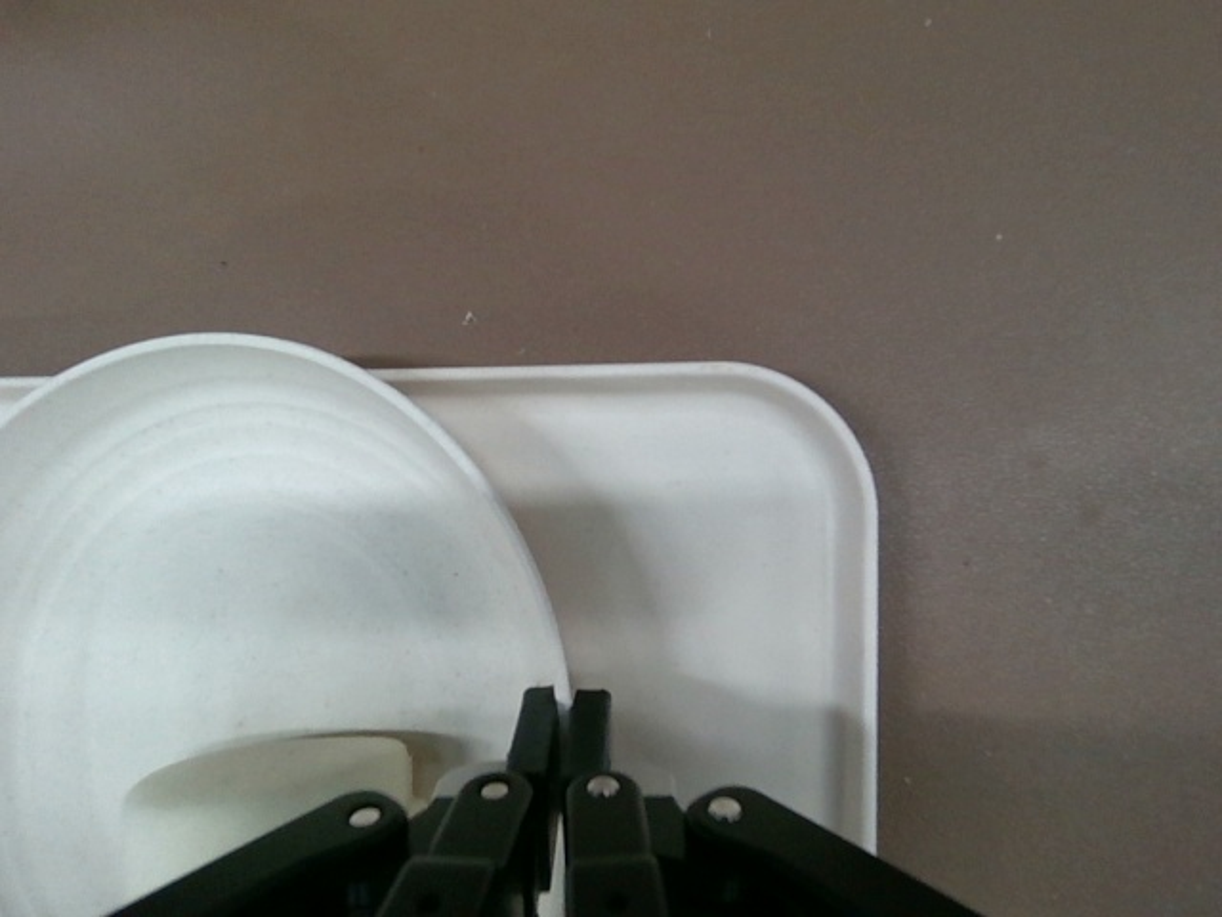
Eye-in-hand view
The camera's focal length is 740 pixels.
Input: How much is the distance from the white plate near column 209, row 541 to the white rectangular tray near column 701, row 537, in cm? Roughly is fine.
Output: ~12 cm.
